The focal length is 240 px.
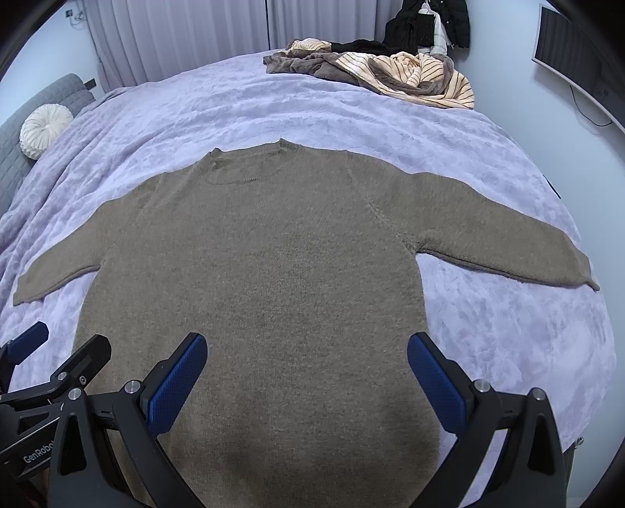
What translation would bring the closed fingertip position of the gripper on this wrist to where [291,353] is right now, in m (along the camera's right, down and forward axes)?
(-0.012, 0.033, 0.057)

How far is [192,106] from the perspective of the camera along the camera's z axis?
1.728 ft

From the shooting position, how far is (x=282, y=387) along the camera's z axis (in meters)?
0.170

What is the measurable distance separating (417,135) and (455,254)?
0.875 ft

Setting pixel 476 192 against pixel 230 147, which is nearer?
pixel 476 192

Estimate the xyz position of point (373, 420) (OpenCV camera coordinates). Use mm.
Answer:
(51, 116, 150)

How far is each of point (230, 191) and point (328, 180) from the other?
13.4 centimetres

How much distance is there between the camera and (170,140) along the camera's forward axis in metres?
0.416

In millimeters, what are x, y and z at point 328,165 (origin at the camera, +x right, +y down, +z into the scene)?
(33, -146, 324)

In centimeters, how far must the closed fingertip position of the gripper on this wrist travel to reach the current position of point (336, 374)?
6.9

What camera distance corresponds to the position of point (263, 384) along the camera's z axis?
171 mm

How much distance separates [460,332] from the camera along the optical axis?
0.610 feet

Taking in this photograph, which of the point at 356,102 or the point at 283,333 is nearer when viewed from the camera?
the point at 283,333

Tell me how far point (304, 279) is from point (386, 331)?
0.293ft

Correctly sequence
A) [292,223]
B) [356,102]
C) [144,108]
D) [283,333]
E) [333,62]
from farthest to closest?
[144,108], [333,62], [356,102], [292,223], [283,333]

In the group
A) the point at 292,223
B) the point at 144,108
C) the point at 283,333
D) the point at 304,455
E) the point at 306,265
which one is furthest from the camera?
the point at 144,108

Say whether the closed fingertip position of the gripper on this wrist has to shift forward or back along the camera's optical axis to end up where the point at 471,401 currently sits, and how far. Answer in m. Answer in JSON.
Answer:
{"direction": "back", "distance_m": 0.073}

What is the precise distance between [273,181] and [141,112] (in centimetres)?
84.5

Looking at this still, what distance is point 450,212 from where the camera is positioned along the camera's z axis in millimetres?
259

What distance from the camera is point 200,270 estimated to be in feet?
0.787

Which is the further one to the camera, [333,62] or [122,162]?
[333,62]

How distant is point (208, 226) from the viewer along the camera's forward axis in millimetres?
276

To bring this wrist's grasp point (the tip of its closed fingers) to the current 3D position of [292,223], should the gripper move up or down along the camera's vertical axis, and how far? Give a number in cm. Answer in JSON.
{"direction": "up", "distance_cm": 8.6}

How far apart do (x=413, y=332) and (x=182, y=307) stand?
21.9 cm

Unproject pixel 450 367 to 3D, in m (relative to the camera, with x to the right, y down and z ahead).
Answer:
(0.056, 0.039, 0.076)

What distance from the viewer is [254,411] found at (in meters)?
0.158

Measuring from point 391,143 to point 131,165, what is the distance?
53.7cm
